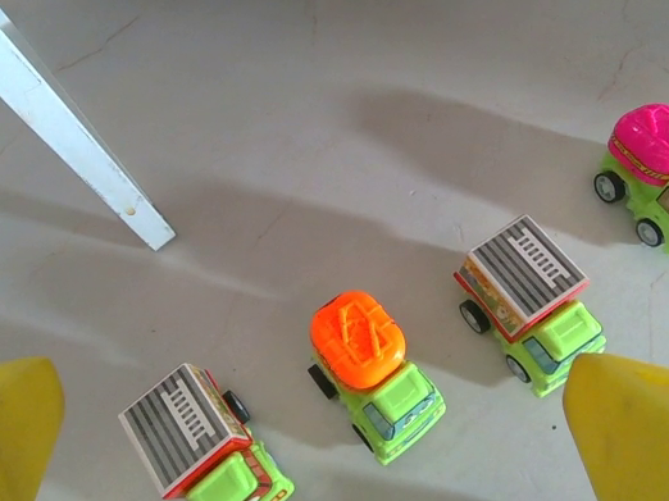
If the pink-topped truck at (x=663, y=163) were moved across to the opposite side of the gripper, which way would it go in the image, left or right?
(A) right
(B) left
Answer:
B
Sliding a ruler held flat across the picture from its bottom edge upward, which of the orange-topped truck at (x=367, y=355) or the grey-topped truck at (x=194, y=431) does the ruler reach first?
(A) the grey-topped truck
(B) the orange-topped truck
Answer:
A
In the camera image, which way does the gripper travel when it goes straight from the grey-topped truck at (x=194, y=431) over to the orange-topped truck at (x=367, y=355): left or right?
(A) left
(B) right
Answer:
B
In a list sorted by increasing x-coordinate, would an object exactly at the image centre come before or after the grey-topped truck at (x=194, y=431)?
(A) before
(B) after
Answer:
B
Would pushing the white shelf leg at (x=21, y=80) away from the pink-topped truck at (x=663, y=163) send it rightward in this image?
(A) yes
(B) no
Answer:
B
Suppose a bug flipped the camera feed horizontally. Would the orange-topped truck at (x=367, y=355) then show up to the left or right of the white shelf leg at (x=21, y=80)?
(A) left
(B) right
Answer:
A
